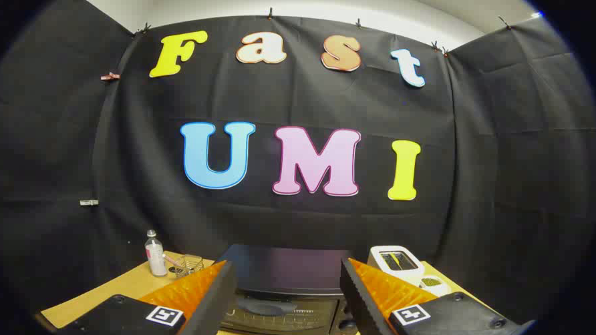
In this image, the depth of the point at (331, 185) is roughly 89 centimetres.
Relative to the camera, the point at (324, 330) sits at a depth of 30 centimetres.
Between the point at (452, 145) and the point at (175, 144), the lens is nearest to the point at (175, 144).
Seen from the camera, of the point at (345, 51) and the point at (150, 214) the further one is the point at (345, 51).
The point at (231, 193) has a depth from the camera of 85 centimetres.
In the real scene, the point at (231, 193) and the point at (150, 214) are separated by 39 centimetres, point to point.
